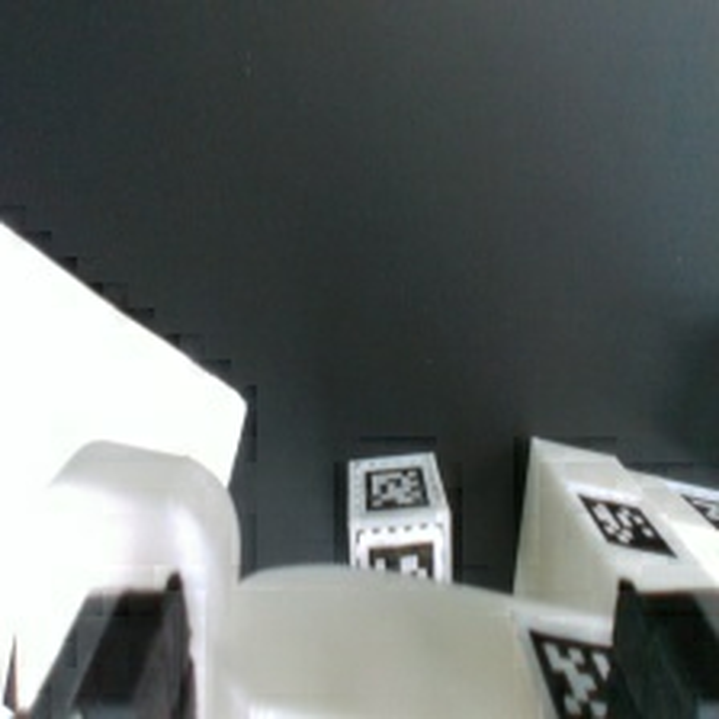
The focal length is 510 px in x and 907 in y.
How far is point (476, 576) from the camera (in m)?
0.19
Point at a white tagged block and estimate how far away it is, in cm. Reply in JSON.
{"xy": [399, 515], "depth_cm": 15.1}
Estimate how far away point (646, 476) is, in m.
0.18
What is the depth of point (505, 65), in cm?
16.4
